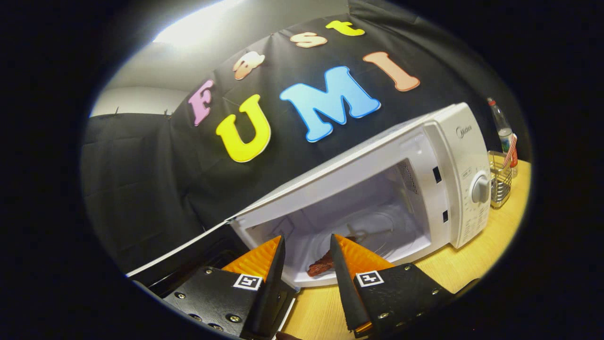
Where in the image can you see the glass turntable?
(377, 232)

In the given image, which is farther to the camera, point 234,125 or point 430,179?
point 234,125

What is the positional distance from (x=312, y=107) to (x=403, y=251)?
0.601m

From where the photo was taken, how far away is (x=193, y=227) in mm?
678

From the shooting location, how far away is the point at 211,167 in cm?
71.6

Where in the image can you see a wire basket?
[500, 181]

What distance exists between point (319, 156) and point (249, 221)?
0.448m

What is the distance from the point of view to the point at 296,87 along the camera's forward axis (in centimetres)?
56.4

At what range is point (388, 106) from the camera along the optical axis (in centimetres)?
48.0

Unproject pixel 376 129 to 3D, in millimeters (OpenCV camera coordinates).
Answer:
(257, -198, 506)

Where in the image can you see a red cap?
(492,102)

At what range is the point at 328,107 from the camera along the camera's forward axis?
0.541m

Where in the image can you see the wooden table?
(462, 268)

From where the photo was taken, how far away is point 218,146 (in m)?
0.699

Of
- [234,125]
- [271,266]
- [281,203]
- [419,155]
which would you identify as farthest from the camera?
[234,125]

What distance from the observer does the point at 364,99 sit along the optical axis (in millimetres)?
501

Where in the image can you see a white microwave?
[453, 156]

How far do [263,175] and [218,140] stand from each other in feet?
1.163

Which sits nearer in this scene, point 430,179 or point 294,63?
point 430,179

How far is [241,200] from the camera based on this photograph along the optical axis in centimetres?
68.6

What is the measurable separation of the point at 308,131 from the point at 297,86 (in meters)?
0.247

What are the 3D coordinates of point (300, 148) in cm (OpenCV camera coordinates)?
(-2.4, -12.0, 59.1)
